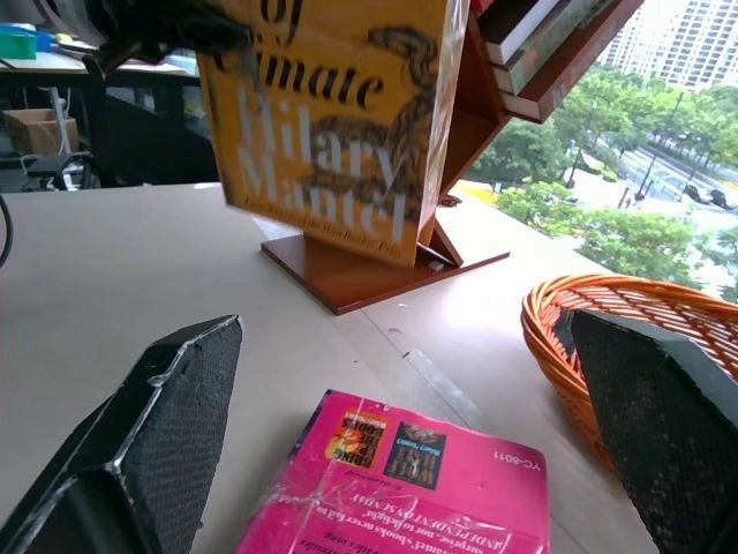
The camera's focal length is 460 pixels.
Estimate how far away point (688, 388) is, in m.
0.066
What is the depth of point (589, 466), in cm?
32.3
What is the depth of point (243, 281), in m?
0.495
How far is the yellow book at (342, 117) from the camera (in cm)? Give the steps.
Real span ≈ 16.1 cm
Edges: (204, 95), (447, 134)
Span in the image = √((447 - 204)² + (134 - 95)²) = 246 px
Distance = focal length · real span / span in the image = 460 · 16.1 / 246 = 30.1 cm
